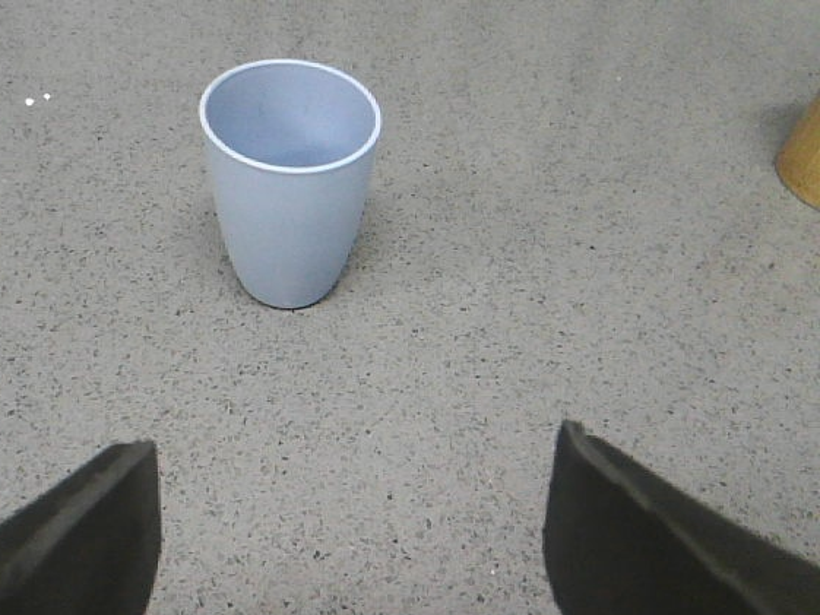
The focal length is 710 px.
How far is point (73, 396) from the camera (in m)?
0.333
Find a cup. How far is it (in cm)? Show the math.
Position in the image: (291, 127)
Opposite edges: (280, 60), (320, 298)
Apparent span = √((320 - 280)² + (298 - 60)²) = 241 px
Physical span ≈ 11.7 cm
Depth = focal length · physical span / apparent span = 710 · 11.7 / 241 = 34.5 cm
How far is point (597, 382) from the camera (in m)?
0.365
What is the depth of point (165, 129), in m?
0.457
